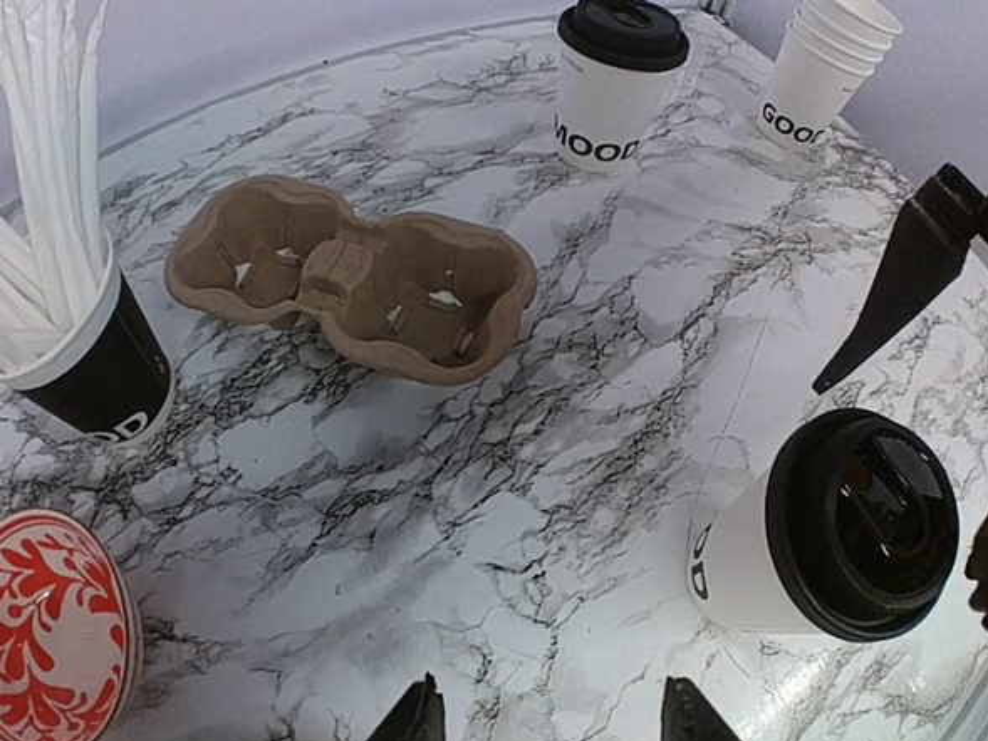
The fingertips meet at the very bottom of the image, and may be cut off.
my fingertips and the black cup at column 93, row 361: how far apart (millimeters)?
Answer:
approximately 237 millimeters
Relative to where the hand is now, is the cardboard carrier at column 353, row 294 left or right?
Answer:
left
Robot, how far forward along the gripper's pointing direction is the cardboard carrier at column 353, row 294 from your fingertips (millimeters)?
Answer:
approximately 219 millimeters
